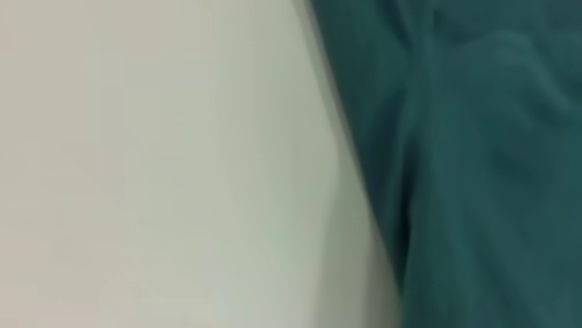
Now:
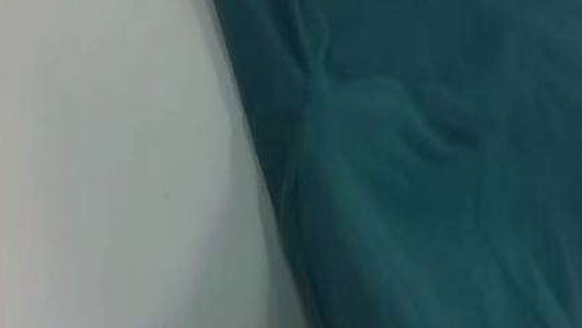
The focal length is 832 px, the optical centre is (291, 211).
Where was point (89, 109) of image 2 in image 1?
[135, 159]
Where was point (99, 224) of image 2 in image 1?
[141, 284]
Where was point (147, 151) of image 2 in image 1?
[195, 197]
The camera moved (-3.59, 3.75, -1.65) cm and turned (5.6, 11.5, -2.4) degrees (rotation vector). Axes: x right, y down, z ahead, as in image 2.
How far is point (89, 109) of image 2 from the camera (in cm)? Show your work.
Match in image 1: (135, 159)
Lens distortion: small
Without the rotation = (135, 159) rotated by (-5.6, -11.5, 2.4) degrees = (-46, 229)
Parallax in x = -46 - 89 = -135 px
Pixels from centre = -46 - 291 = -337 px
Depth = (focal length * move right - pixels from centre * move ahead) / parallax = (832 * (-3.59) - (-337) * (-1.65)) / (-135) = (-2986.88 - 556.05) / (-135) = -3542.93 / (-135) = 26.2 cm
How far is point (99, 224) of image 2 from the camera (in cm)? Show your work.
Match in image 1: (141, 284)
Lens distortion: small
Without the rotation = (141, 284) rotated by (-5.6, -11.5, 2.4) degrees = (-49, 364)
Parallax in x = -49 - 99 = -148 px
Pixels from centre = -49 - 291 = -340 px
Depth = (focal length * move right - pixels from centre * move ahead) / parallax = (832 * (-3.59) - (-340) * (-1.65)) / (-148) = (-2986.88 - 561) / (-148) = -3547.88 / (-148) = 24.0 cm
